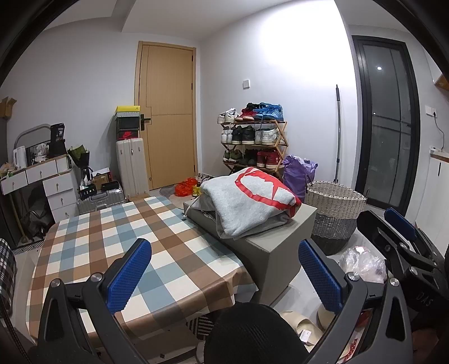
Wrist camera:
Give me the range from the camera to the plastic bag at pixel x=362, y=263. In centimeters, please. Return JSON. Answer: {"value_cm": 43.6}
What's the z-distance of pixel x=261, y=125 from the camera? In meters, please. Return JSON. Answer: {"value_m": 1.328}
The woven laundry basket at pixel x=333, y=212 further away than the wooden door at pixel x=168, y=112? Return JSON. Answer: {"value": false}
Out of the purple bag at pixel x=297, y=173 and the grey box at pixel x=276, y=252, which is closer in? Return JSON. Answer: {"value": "grey box"}
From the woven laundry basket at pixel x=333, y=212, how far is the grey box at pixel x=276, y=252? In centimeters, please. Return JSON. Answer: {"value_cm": 67.3}
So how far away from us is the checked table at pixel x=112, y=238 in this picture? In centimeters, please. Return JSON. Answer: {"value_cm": 48.2}
